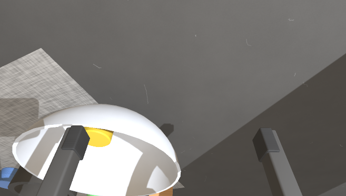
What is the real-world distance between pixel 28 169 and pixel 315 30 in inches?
11.74

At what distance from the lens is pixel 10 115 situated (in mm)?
234

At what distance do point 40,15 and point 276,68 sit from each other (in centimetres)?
19.7

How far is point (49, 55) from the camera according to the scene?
172 mm

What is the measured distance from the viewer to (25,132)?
0.15 meters

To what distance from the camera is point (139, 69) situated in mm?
180

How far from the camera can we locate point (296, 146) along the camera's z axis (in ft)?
0.87

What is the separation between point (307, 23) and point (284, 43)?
19mm

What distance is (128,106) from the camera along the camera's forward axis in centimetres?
21.6

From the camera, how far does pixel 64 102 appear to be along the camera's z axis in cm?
21.4

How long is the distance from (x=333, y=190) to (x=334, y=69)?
13.43 inches

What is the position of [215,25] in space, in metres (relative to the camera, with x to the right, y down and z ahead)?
(0.033, -0.055, 0.149)

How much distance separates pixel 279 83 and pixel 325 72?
3.9cm

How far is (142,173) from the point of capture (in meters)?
0.27

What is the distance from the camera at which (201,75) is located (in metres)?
0.18

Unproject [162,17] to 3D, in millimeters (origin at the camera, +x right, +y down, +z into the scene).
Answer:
(-8, -59, 146)

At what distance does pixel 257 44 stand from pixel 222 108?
80mm

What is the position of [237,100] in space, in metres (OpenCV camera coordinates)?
(0.069, 0.003, 0.205)
